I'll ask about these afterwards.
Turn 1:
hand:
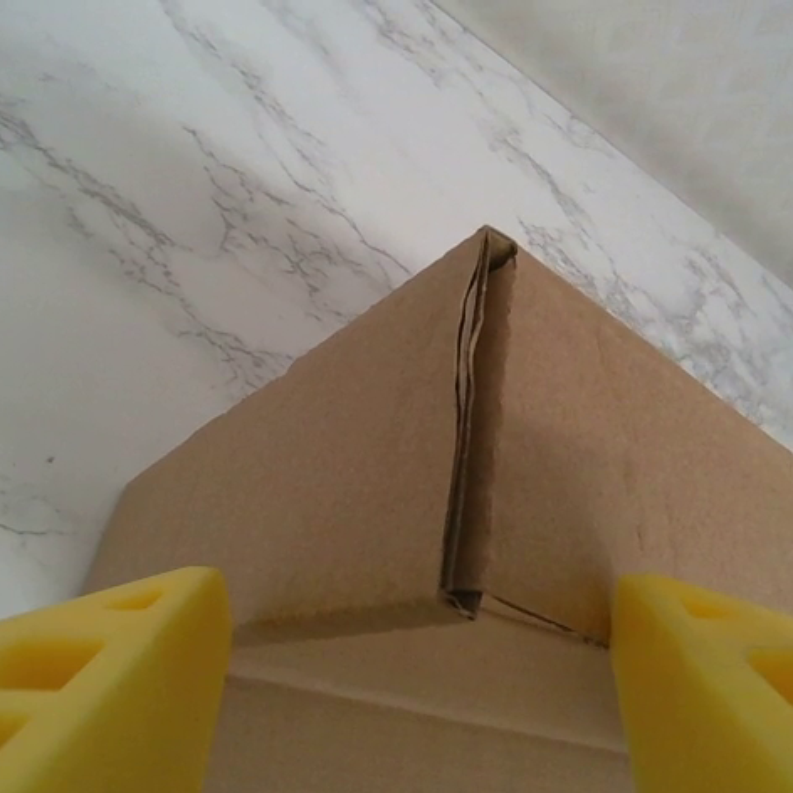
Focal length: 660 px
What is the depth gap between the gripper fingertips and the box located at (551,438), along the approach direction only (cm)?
0.7
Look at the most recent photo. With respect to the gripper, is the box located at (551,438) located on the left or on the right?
right
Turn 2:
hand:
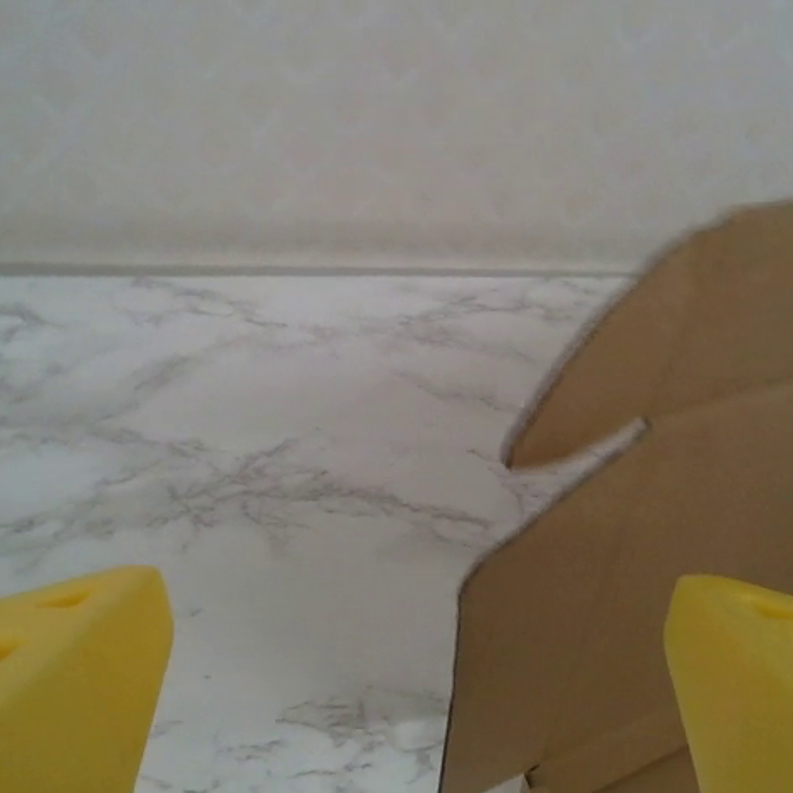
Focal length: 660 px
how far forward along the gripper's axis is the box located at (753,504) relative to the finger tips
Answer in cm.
7.8
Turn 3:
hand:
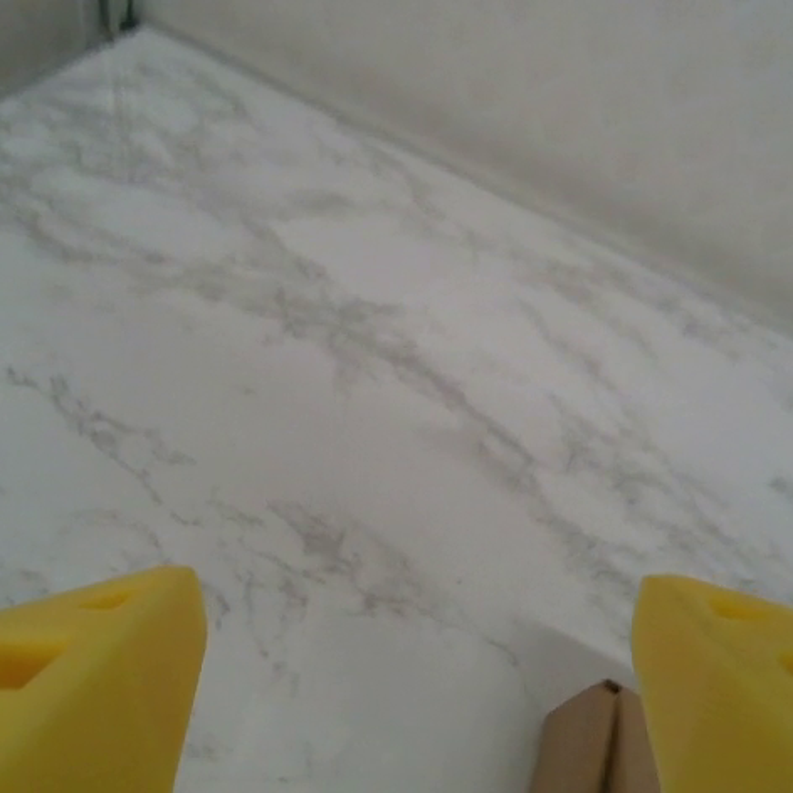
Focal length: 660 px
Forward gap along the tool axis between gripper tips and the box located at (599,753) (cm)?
6.7
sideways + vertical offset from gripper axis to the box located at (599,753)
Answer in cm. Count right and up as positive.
(6.1, -14.2)
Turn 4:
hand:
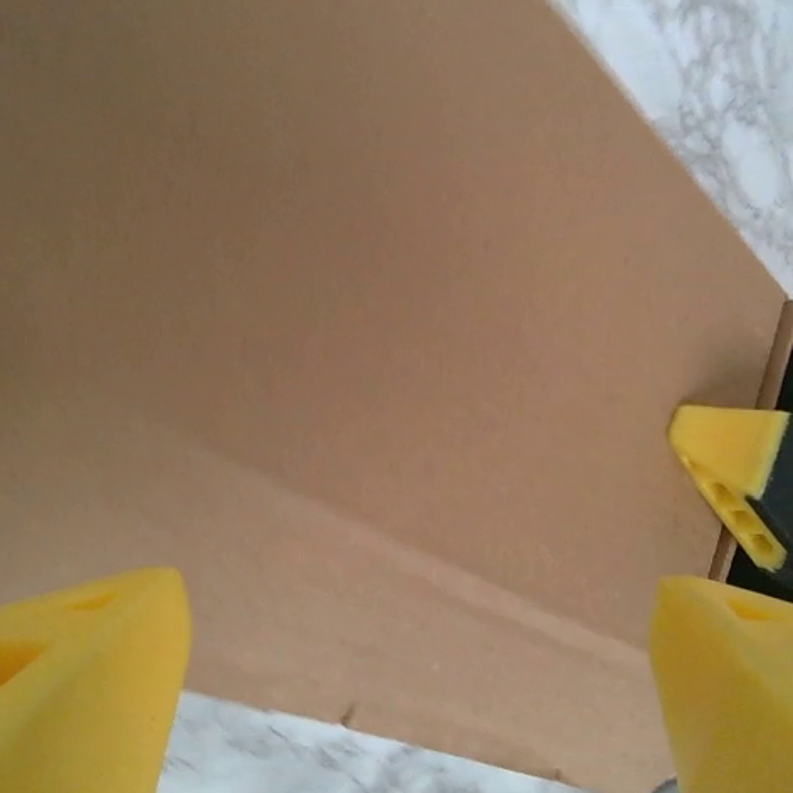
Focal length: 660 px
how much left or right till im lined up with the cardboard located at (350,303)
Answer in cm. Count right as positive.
-1.7
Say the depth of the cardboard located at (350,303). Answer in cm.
15.5
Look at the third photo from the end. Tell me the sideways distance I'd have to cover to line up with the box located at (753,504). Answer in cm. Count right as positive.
9.3
